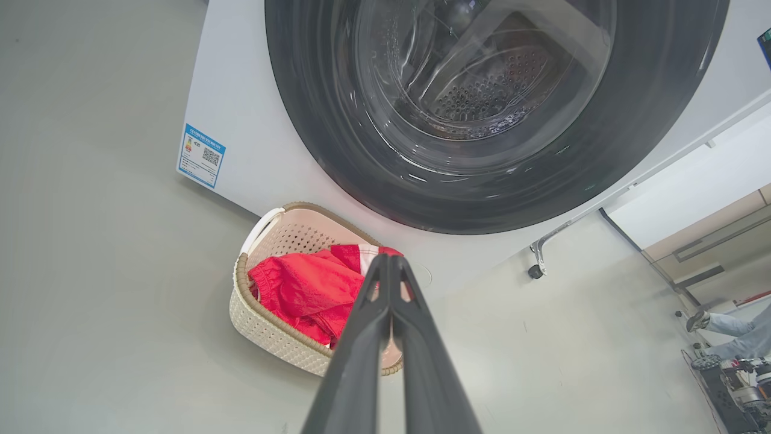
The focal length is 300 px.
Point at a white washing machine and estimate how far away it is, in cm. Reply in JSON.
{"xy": [450, 118], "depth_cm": 42.0}
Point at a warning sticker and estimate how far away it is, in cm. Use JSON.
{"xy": [202, 155], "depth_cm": 47.6}
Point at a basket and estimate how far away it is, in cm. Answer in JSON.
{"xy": [298, 229], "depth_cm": 50.1}
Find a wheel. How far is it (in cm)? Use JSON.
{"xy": [533, 272], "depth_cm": 116.3}
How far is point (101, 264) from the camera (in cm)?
38.3
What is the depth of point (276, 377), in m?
0.43
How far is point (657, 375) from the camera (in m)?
1.36
